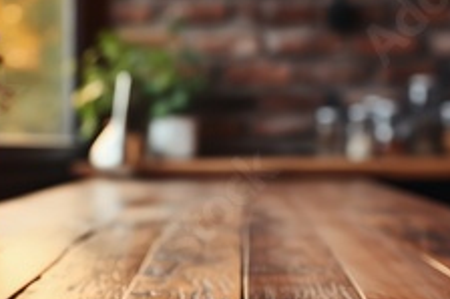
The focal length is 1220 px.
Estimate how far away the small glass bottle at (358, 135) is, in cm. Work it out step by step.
Edges: (359, 102), (359, 160)
Real size ≈ 18.7 cm
Size in pixels = 160 - 102 = 58 px
Depth = focal length × real size / size in pixels = 1220 × 18.7 / 58 = 393.3 cm
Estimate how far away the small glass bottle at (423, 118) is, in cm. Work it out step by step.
Edges: (423, 73), (423, 154)
Real size ≈ 26.4 cm
Size in pixels = 154 - 73 = 81 px
Depth = focal length × real size / size in pixels = 1220 × 26.4 / 81 = 397.6 cm
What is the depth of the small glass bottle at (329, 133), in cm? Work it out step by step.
Edges: (328, 105), (330, 155)
Real size ≈ 16.3 cm
Size in pixels = √((330 - 328)² + (155 - 105)²) = 50 px
Depth = focal length × real size / size in pixels = 1220 × 16.3 / 50 = 397.7 cm
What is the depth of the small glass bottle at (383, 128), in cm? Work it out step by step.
Edges: (375, 94), (387, 153)
Real size ≈ 19.3 cm
Size in pixels = √((387 - 375)² + (153 - 94)²) = 60 px
Depth = focal length × real size / size in pixels = 1220 × 19.3 / 60 = 392.4 cm
